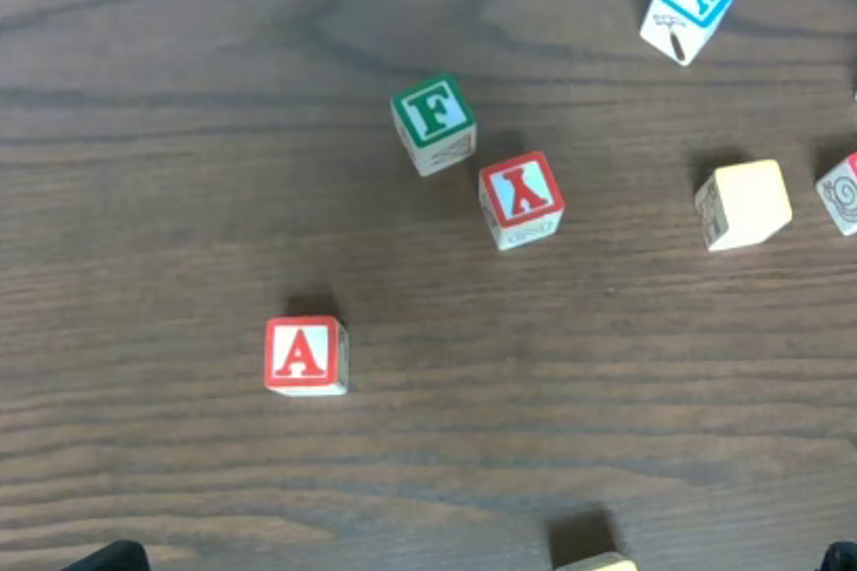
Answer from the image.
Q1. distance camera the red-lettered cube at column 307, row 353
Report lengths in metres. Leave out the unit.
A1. 0.29

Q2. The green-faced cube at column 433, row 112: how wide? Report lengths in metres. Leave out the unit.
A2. 0.03

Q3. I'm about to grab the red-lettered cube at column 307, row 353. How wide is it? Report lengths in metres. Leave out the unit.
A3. 0.03

